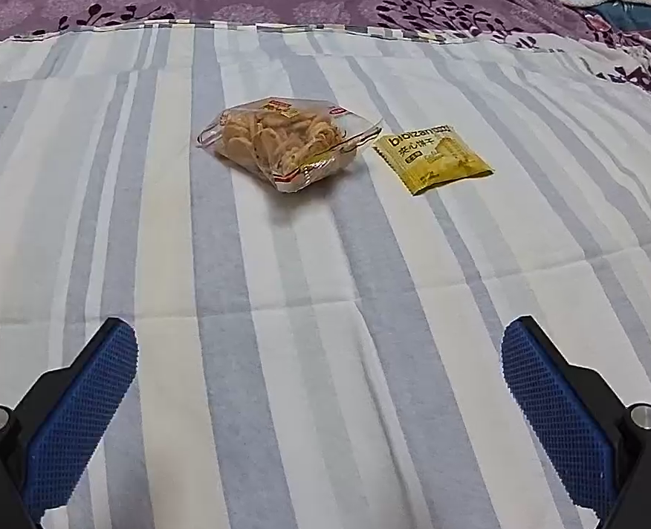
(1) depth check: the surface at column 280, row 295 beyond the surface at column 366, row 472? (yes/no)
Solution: Yes.
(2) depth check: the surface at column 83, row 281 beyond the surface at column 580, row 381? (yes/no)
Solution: Yes.
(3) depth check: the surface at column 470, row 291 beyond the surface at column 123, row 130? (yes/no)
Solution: No.
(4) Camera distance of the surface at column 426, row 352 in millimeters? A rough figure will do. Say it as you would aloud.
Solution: Two hundred twenty-six millimetres.
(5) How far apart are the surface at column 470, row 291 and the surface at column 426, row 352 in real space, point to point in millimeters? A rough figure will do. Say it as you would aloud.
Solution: Forty-nine millimetres.
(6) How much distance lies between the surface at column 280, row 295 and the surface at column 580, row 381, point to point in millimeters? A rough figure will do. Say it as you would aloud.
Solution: One hundred seventy-one millimetres.
